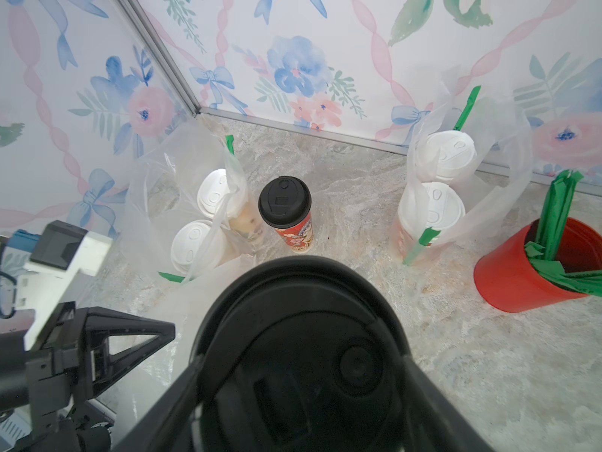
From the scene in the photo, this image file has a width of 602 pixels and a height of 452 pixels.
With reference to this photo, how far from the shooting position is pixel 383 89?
1.771 ft

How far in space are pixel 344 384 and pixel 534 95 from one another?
23.18 inches

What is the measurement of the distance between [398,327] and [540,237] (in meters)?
0.37

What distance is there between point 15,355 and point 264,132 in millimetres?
638

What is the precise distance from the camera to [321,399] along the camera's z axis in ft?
0.29

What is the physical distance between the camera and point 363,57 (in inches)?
19.82

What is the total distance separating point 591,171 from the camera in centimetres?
49.7

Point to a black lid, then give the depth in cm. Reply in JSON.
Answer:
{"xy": [303, 352], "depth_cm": 9.3}

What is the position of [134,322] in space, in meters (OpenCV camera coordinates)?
(-0.166, 0.090, 0.259)

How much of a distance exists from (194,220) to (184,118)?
1.828 ft

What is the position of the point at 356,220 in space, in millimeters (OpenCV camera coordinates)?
(126, -12, 569)

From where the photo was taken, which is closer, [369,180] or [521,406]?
[521,406]

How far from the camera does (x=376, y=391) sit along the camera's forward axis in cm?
7.3

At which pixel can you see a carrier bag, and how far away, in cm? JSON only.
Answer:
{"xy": [181, 184], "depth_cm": 42.0}

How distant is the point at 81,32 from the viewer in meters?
0.55

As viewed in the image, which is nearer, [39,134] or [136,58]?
[39,134]

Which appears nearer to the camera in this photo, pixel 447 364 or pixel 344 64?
pixel 447 364

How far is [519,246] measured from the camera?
0.35 m

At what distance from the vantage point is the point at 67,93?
55.3 centimetres
